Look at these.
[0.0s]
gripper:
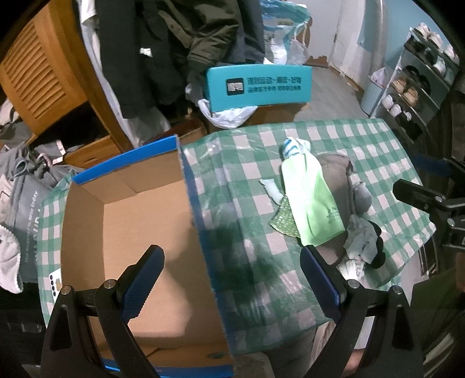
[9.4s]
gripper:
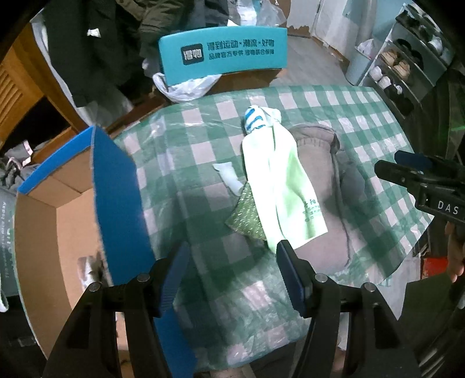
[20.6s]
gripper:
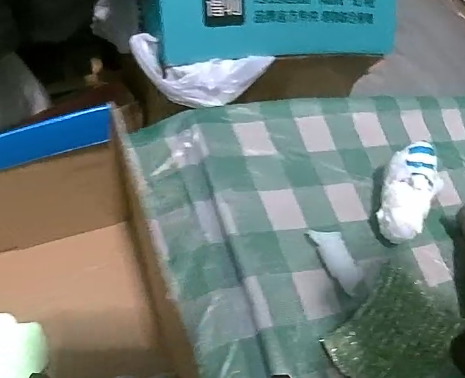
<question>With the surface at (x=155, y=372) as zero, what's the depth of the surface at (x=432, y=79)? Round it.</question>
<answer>90 centimetres, approximately.</answer>
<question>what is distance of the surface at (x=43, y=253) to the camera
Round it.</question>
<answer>That's 28 centimetres.</answer>
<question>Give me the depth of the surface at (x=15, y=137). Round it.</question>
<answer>Maybe 21 centimetres.</answer>
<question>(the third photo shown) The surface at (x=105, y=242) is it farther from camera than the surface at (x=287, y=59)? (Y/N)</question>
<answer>N</answer>
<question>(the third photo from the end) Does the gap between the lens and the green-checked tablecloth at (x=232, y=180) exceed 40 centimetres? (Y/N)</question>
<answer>N</answer>
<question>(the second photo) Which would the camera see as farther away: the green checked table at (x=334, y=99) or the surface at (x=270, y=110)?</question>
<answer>The farther one is the green checked table at (x=334, y=99).</answer>
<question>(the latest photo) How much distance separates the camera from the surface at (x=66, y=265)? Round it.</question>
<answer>Roughly 27 centimetres from the viewpoint.</answer>
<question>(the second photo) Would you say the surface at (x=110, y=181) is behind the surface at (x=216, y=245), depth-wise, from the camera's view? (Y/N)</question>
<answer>N</answer>
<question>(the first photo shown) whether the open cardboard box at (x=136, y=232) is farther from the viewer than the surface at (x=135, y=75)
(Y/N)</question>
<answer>N</answer>
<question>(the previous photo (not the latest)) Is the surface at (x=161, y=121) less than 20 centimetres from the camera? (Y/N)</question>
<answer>N</answer>
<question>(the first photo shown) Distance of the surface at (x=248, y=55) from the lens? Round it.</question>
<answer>41 centimetres.</answer>
